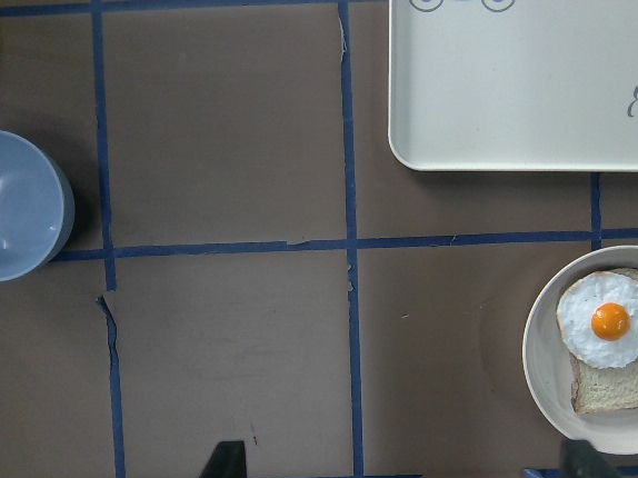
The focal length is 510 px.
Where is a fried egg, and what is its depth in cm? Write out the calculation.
Pixel: (606, 310)
Edge pixels: (605, 271), (605, 367)
Apparent size = 367 - 271 = 96 px
Actual size ~ 9.1 cm
Distance = focal length * actual size / apparent size = 510 * 9.1 / 96 = 48.3 cm
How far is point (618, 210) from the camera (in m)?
0.505
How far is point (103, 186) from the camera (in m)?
0.508
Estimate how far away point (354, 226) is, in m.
0.508
